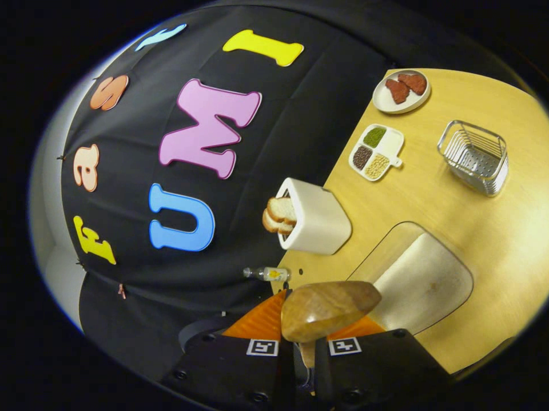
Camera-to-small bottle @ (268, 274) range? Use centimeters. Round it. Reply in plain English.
It's roughly 64 cm from the lens.
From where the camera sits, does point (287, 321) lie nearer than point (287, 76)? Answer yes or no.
yes
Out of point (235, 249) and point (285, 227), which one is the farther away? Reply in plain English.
Probably point (235, 249).
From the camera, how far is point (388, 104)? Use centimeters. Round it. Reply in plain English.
Estimated at 39 cm.
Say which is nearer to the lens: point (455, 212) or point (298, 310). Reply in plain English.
Point (298, 310), it seems.
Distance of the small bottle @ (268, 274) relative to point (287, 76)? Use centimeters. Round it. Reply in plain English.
Close to 84 cm.
